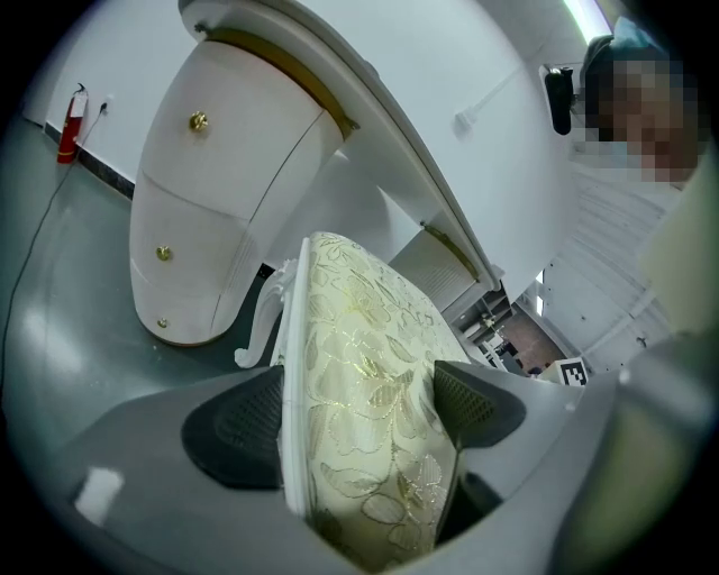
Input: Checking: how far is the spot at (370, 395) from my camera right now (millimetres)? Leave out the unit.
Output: 75
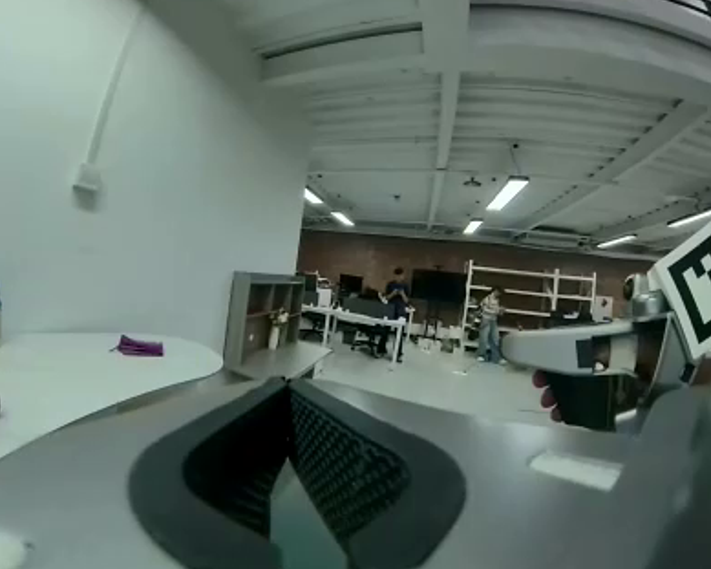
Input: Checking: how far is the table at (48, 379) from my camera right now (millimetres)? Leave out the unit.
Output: 407
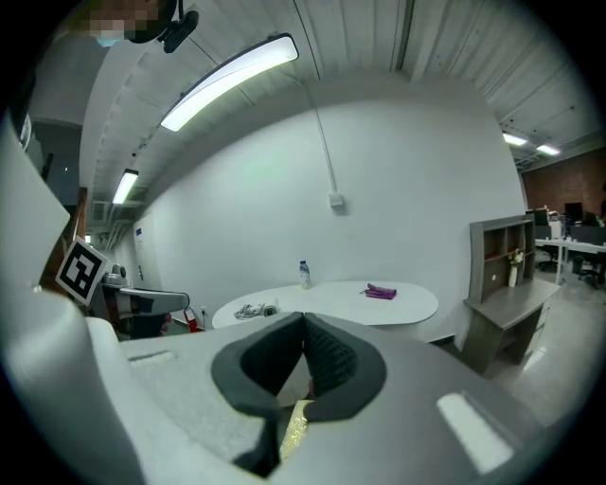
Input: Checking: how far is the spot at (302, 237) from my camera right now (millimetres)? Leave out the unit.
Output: 1077
